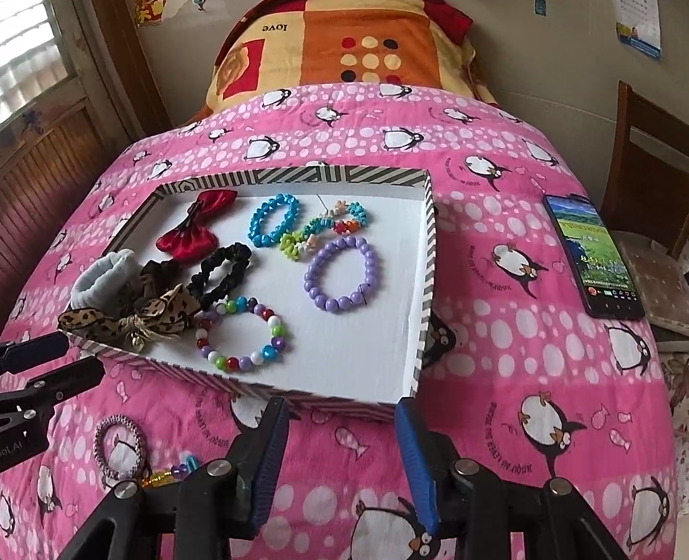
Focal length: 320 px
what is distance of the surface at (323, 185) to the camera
approximately 0.33 m
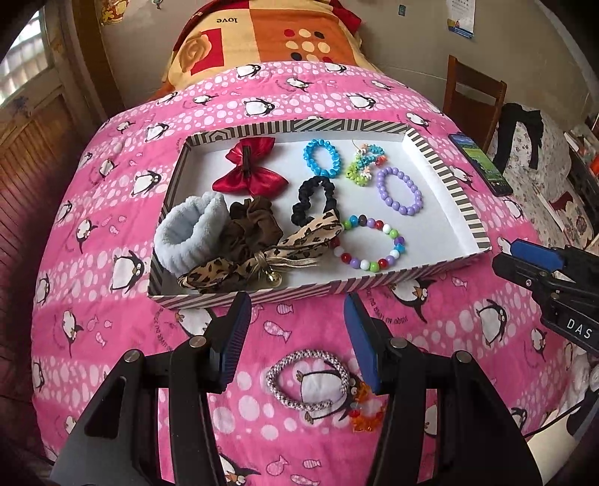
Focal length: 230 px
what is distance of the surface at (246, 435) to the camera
approximately 0.13 m
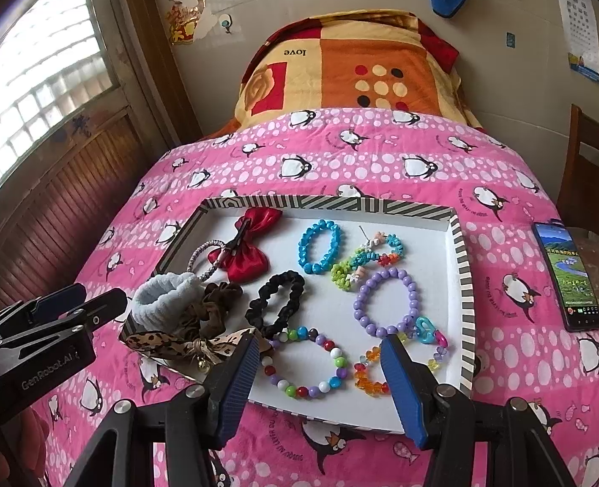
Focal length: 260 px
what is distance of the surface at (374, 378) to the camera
approximately 0.19 m
